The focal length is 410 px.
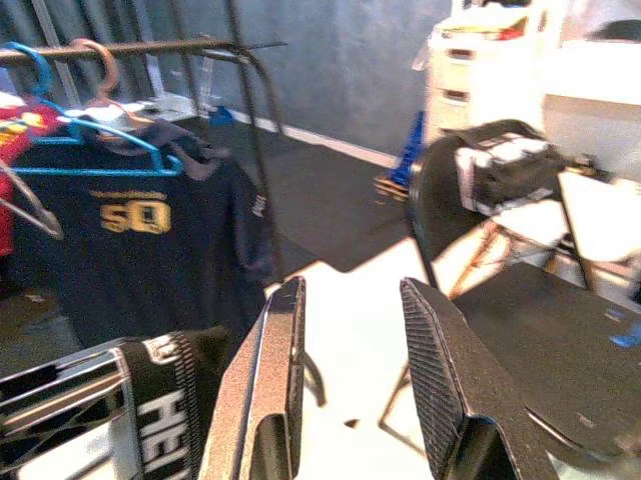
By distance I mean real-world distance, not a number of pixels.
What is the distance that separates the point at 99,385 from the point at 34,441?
0.029m

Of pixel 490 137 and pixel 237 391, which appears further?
pixel 490 137

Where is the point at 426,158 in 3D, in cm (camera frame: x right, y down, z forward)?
(17.8, -13.2, 68.4)

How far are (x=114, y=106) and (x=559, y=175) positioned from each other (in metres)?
0.799

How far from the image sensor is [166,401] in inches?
7.49

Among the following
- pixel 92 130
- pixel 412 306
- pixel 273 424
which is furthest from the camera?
pixel 92 130

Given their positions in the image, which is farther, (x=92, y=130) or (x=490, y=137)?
(x=490, y=137)

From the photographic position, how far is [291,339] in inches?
3.12

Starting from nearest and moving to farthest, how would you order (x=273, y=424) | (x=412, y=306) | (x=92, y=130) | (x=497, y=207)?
(x=273, y=424), (x=412, y=306), (x=92, y=130), (x=497, y=207)

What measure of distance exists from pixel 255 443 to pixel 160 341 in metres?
0.154

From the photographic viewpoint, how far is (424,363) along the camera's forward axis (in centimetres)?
8.5

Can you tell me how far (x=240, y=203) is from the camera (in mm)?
606

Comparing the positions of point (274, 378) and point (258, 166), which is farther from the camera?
point (258, 166)

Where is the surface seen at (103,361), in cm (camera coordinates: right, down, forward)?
(-9.8, 5.6, 18.3)

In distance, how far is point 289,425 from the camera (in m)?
0.067

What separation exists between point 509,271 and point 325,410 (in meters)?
0.558

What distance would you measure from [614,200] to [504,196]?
47.5 centimetres

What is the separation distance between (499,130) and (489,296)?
33.4cm

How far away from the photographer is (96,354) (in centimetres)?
18.9

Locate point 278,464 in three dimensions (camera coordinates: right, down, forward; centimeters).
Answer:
(-0.7, 3.7, 6.7)

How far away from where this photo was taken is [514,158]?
71.0 cm

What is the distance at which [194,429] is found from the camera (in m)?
0.200

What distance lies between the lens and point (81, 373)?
0.581 ft
